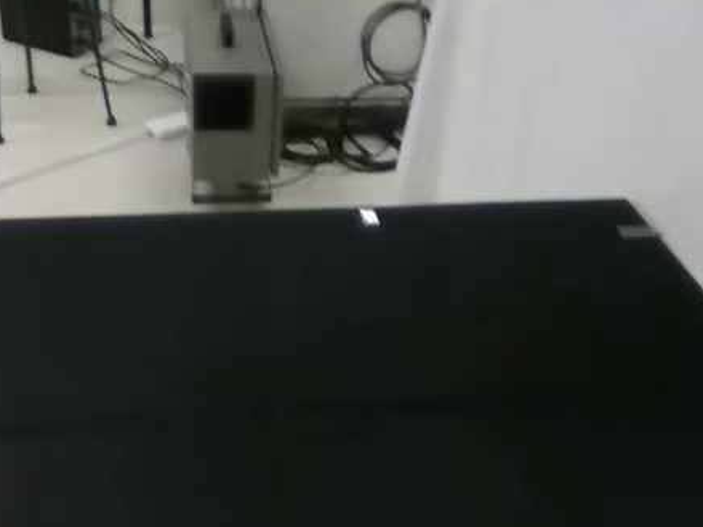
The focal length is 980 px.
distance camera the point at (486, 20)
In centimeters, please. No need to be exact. 163 centimeters
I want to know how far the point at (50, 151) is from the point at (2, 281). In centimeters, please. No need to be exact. 163 centimeters
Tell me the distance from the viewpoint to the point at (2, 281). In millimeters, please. 957 millimeters
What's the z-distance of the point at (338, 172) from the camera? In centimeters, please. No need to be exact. 257 centimeters
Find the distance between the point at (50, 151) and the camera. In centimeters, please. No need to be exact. 250 centimeters
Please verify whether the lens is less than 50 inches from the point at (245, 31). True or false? false
